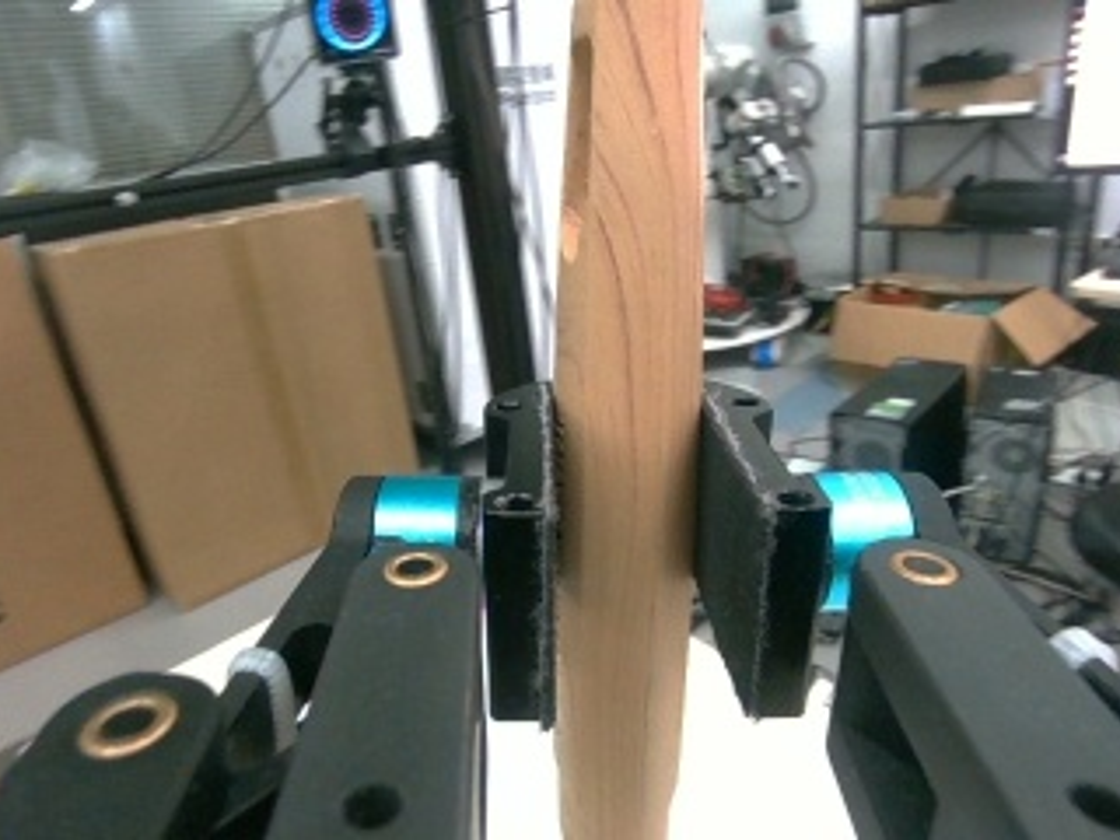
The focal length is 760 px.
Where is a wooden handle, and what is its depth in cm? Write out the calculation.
Pixel: (631, 180)
Edge pixels: (561, 419), (698, 419)
Size in pixels = 698 − 561 = 137 px
True size ≈ 1.7 cm
Depth = focal length × true size / size in pixels = 760 × 1.7 / 137 = 9.4 cm
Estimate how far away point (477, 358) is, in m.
1.572
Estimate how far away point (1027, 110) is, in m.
2.754
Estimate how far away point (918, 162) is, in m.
3.103
